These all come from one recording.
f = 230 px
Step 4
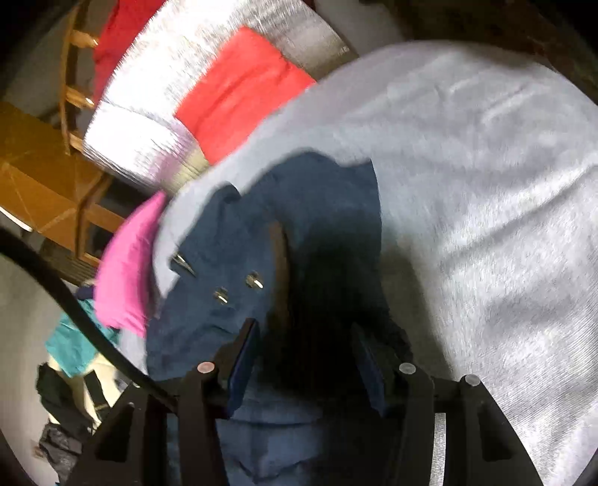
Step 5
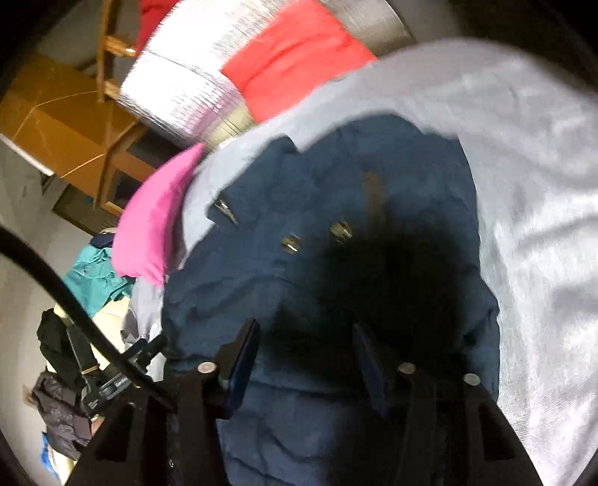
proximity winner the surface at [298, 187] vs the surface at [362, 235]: surface at [362, 235]
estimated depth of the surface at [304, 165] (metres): 0.244
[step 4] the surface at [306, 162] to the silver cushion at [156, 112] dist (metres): 0.810
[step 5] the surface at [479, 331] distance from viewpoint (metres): 0.087
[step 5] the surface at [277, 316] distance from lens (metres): 0.156
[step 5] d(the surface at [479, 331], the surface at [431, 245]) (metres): 0.053
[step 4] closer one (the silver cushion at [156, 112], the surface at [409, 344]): surface at [409, 344]
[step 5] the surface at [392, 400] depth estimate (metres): 0.064
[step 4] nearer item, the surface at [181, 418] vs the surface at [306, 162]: surface at [181, 418]
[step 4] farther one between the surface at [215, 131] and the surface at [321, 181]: surface at [215, 131]
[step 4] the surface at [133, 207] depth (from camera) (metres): 0.799
